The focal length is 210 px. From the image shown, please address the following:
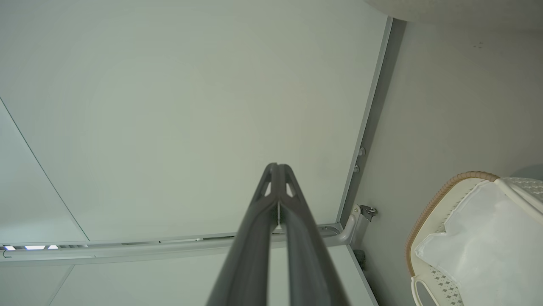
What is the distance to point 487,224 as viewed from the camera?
37.5 centimetres

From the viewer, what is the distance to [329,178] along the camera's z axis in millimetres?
889

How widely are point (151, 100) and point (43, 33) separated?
1.050 ft

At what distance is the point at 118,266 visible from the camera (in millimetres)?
784

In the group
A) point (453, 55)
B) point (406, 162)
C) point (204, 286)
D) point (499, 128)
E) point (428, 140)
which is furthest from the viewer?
point (204, 286)

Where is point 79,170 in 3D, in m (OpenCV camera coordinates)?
(-0.704, 0.066, 0.741)

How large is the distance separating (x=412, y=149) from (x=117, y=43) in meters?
0.915

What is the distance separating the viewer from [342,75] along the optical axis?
67.4cm

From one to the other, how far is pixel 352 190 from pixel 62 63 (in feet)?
3.845

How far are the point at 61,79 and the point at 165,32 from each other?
0.349 m

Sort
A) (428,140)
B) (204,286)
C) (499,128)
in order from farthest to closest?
(204,286) → (428,140) → (499,128)

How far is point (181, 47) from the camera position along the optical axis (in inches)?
23.45

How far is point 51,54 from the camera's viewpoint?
0.558 metres

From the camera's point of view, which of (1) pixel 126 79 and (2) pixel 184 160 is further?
(2) pixel 184 160

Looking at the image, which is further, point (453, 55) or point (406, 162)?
point (406, 162)

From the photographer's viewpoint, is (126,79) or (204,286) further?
(204,286)

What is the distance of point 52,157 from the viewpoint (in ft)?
2.298

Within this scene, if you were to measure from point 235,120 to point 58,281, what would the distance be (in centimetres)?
87.5

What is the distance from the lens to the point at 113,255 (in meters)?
0.831

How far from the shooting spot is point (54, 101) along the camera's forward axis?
0.616 metres

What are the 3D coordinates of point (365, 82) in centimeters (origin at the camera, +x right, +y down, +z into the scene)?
(31.4, -23.3, 69.2)

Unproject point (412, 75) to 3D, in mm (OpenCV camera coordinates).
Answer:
(425, -231, 615)

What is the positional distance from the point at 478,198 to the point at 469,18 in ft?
1.012
